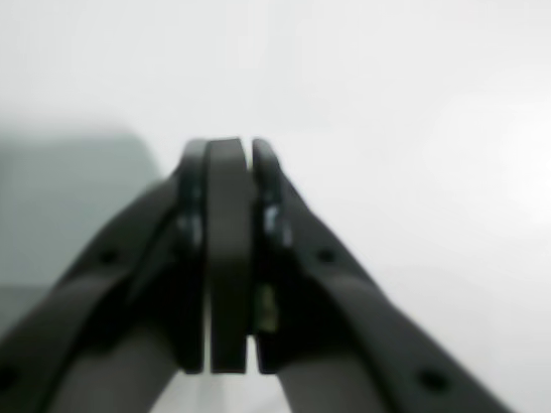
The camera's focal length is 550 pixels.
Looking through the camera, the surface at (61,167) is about 14.8 cm away.
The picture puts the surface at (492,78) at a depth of 15.0 cm.
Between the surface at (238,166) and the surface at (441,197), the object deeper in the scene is the surface at (441,197).
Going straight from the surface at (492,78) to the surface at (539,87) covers 1.3 cm.
